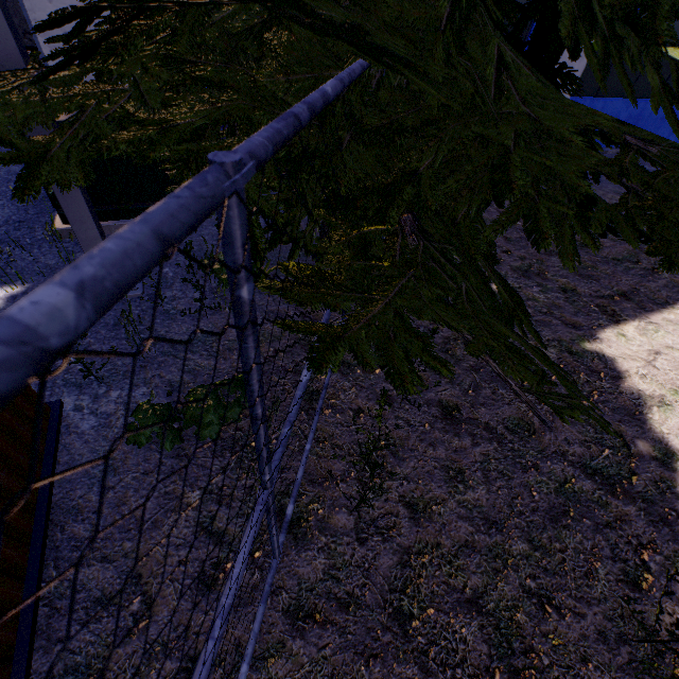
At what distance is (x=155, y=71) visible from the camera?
2.17 meters

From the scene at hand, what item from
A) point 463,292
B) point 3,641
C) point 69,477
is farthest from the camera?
point 69,477

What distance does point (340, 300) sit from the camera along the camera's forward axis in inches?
43.8

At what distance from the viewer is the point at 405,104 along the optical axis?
161cm

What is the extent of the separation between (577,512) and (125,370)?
11.6 ft

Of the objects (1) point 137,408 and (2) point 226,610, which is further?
(1) point 137,408

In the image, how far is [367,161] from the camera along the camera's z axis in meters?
1.63

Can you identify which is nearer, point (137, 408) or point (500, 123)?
point (500, 123)

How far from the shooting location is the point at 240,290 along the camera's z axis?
0.55m

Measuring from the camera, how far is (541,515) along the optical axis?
2.30m

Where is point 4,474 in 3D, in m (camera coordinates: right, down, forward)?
(-1.76, 0.71, 1.78)

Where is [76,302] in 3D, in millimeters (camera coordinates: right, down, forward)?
(-185, -26, 239)

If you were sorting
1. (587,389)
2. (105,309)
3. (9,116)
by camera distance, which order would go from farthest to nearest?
(587,389) → (9,116) → (105,309)

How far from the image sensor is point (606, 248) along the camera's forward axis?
201 inches

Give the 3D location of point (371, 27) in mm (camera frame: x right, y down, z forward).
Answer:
(139, -1338, 1454)

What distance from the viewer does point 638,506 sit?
2398 millimetres

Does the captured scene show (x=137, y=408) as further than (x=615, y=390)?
No

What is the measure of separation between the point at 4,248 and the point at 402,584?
4787 millimetres

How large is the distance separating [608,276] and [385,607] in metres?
4.96

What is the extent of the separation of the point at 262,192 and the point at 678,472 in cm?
370

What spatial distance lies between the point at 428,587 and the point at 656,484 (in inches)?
77.1

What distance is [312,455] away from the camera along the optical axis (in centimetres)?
244

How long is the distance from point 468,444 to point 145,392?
100 inches
